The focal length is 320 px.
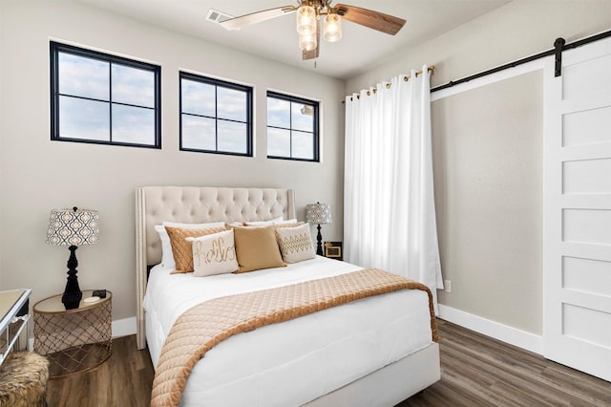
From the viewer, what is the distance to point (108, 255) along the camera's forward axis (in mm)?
2797

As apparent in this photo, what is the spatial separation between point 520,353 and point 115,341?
11.2 feet

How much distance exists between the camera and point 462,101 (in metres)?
3.08

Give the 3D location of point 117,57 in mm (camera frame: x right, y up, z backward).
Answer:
(-1722, 1336, -2898)

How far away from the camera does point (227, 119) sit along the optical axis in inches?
140

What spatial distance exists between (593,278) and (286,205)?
2.77 m

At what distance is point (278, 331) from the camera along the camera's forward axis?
146cm

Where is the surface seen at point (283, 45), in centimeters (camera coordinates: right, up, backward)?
(-24, 170, -339)

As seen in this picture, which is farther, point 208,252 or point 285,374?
point 208,252

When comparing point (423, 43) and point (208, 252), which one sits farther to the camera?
point (423, 43)

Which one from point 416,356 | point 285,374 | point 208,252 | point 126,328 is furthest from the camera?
point 126,328

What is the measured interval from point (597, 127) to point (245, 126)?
3121mm

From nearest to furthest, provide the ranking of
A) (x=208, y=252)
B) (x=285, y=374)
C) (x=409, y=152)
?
1. (x=285, y=374)
2. (x=208, y=252)
3. (x=409, y=152)

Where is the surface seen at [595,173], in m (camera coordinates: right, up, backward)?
(2.05, 0.21, -2.23)

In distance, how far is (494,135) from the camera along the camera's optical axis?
2.85m

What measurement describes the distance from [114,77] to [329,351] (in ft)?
9.82

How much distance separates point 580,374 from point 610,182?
4.48 feet

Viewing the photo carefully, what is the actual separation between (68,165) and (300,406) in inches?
103

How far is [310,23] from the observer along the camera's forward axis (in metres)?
1.78

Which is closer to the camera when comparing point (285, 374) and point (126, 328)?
point (285, 374)

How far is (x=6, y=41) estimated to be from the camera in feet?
7.91

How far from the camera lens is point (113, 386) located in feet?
6.86

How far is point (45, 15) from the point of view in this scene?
254 centimetres
